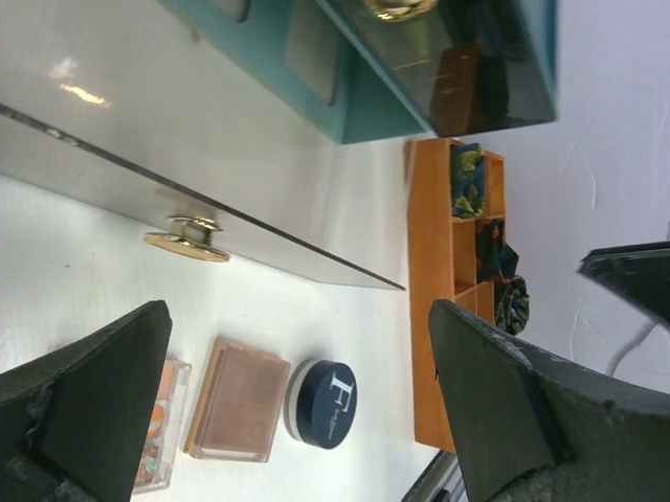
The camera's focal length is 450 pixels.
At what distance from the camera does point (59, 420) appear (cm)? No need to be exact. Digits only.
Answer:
8
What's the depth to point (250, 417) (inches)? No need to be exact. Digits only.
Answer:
11
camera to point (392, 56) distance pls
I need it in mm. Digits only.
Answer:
242
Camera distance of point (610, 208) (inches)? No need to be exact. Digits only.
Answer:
26
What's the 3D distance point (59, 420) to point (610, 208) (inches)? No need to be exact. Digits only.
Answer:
29
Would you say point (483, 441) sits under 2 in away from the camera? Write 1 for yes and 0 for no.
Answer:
0
